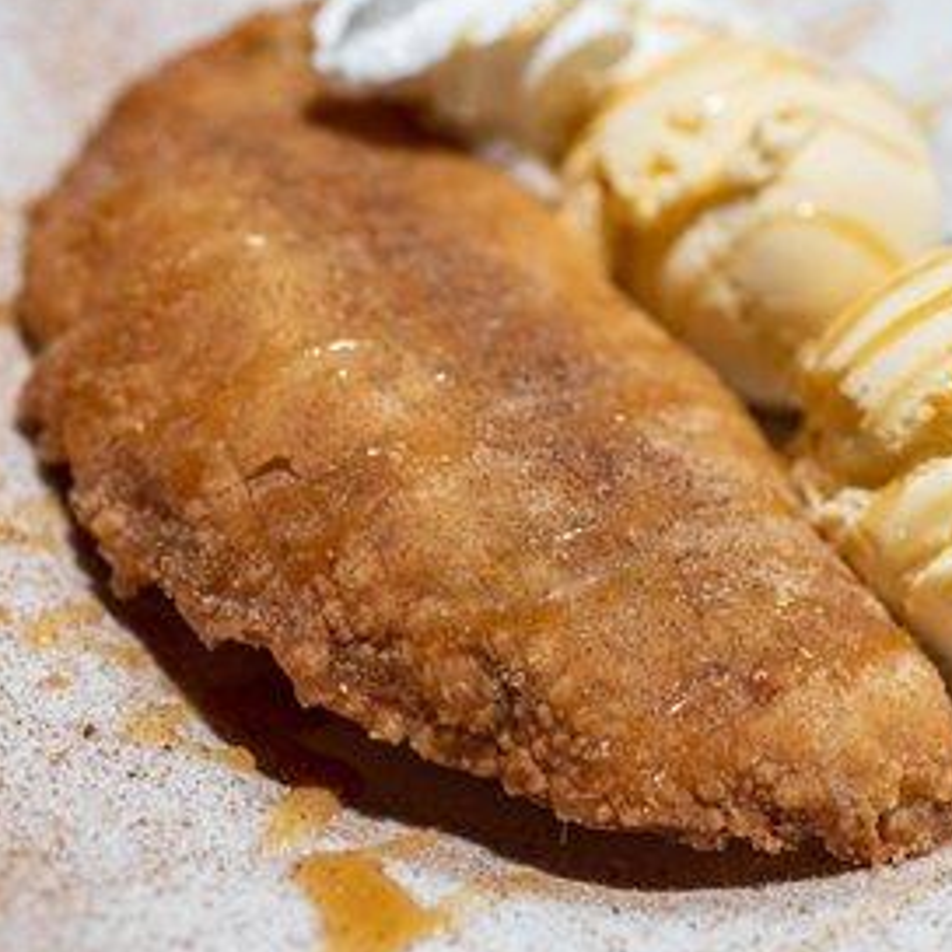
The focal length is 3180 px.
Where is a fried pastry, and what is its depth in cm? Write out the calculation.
Position in the image: (456, 474)
Endpoints: (71, 173), (932, 845)
Size in pixels = sqrt((932 - 71)**2 + (845 - 173)**2) = 1092 px
Physical size ~ 13.3 cm
Distance from the camera = focal length * physical size / size in pixels = 3180 * 13.3 / 1092 = 38.7 cm
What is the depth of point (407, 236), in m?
0.42
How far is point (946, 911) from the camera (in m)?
0.36
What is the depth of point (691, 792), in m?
0.36
